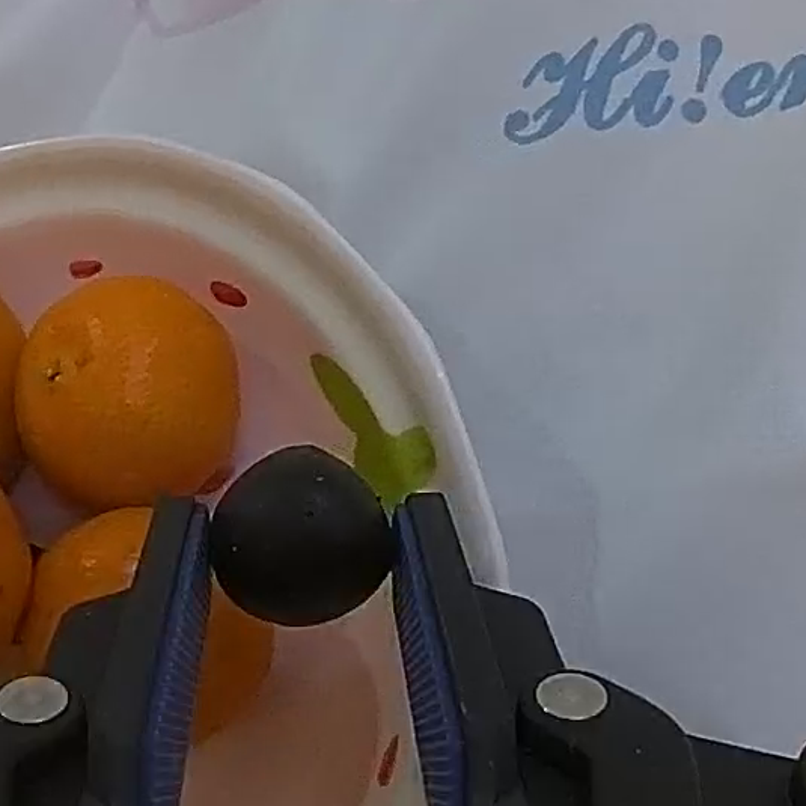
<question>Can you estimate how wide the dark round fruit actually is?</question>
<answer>2.4 centimetres</answer>
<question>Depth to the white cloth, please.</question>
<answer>The white cloth sits about 13.2 centimetres away.</answer>
